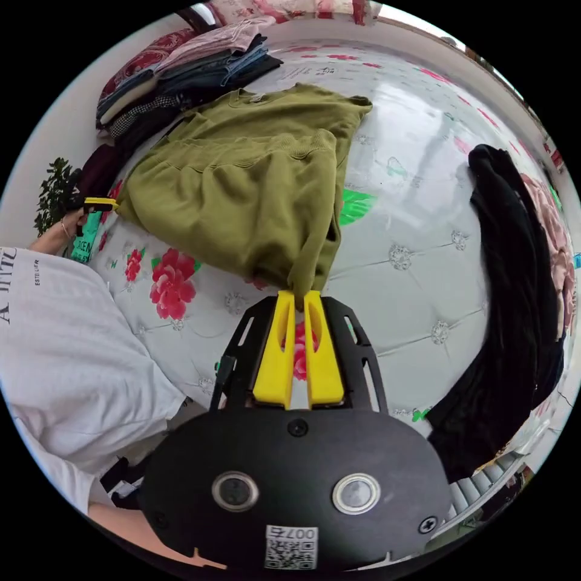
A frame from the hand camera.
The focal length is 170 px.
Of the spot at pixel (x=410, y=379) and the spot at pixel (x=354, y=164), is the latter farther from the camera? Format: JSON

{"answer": true}

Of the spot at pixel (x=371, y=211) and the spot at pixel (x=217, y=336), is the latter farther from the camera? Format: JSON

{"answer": true}

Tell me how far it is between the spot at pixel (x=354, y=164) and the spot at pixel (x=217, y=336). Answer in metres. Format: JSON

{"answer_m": 0.463}

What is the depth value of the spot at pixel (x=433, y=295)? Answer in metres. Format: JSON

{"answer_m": 0.247}

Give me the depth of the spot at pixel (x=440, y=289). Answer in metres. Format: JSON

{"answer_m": 0.244}

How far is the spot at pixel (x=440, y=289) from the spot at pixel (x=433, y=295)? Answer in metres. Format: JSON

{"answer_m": 0.023}

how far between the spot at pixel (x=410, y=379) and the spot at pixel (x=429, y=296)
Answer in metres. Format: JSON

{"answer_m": 0.157}

